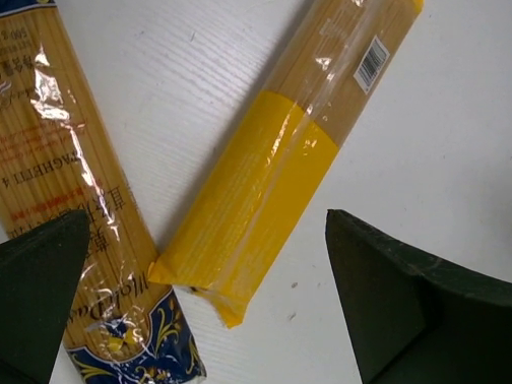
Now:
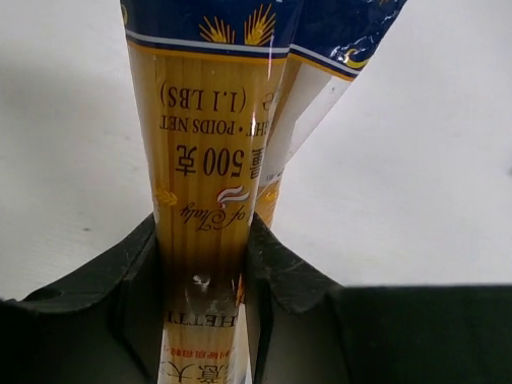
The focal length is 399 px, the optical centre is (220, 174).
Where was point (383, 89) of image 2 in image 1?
[457, 137]
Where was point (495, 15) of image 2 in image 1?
out of view
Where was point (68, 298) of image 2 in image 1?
on the gripper
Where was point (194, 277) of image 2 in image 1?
moved
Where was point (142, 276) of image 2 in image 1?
on the gripper
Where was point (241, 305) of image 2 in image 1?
moved
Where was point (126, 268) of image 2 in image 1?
on the gripper
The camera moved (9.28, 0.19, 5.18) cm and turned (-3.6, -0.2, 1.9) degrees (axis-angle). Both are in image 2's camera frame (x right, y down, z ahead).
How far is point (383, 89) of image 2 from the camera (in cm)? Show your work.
In image 1: (457, 137)
Lens distortion: small
Without the rotation = (457, 137) rotated by (3.6, 0.2, -1.9) degrees = (459, 103)
Disparity in x = 459 − 383 = 76 px
Pixels from centre = 459 − 220 = 239 px
Depth = (focal length × move right − pixels from centre × move ahead) ÷ disparity = (399 × 9.28 − 239 × 5.18) ÷ 76 = (3702.72 − 1238.02) ÷ 76 = 2464.7 ÷ 76 = 32.4 cm
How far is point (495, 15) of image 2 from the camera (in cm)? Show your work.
In image 1: out of view, so can't triangulate
Depth ≈ 34.6 cm
